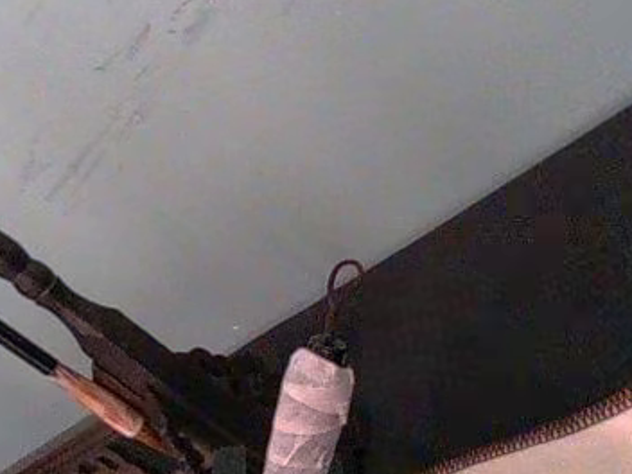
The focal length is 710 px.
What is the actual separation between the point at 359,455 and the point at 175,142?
189mm

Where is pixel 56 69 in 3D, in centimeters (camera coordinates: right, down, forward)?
(-13.6, -8.8, 35.9)

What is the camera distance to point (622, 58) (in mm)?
334

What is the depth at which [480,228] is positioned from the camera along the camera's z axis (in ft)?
1.19

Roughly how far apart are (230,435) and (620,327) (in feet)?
0.47

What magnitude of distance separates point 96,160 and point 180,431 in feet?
0.66

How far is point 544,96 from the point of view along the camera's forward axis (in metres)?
0.35

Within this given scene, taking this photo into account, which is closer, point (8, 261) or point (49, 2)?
point (8, 261)

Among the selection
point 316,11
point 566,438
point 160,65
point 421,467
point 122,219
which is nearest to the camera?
point 566,438

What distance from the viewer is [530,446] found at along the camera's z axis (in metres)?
0.25

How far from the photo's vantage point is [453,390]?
303 mm

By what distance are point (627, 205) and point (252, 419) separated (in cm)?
17.4

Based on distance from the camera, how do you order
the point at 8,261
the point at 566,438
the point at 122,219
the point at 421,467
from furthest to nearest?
the point at 122,219, the point at 421,467, the point at 566,438, the point at 8,261

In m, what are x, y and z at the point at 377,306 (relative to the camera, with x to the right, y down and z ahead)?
(0.032, 0.037, 0.385)

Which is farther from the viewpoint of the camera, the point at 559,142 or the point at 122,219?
the point at 122,219

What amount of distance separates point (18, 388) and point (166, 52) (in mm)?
324

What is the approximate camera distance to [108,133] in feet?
1.25

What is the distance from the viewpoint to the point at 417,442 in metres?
0.30

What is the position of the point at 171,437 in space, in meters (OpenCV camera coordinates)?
(-0.051, 0.070, 0.243)

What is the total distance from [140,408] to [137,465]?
5.2 centimetres

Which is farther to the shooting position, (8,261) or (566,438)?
(566,438)

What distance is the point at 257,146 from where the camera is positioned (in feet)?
1.24

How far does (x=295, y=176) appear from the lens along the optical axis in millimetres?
389
